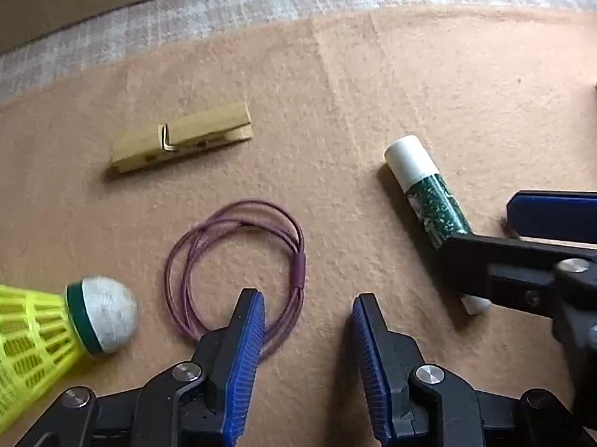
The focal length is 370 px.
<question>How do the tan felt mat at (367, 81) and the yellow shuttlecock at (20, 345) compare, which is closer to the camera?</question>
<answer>The yellow shuttlecock.</answer>
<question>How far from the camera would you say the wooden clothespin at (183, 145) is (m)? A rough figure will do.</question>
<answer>0.14 m.</answer>
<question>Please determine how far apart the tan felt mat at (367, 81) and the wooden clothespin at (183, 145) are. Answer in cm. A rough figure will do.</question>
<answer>9 cm.</answer>
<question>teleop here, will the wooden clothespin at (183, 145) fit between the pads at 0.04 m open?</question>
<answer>Yes.</answer>
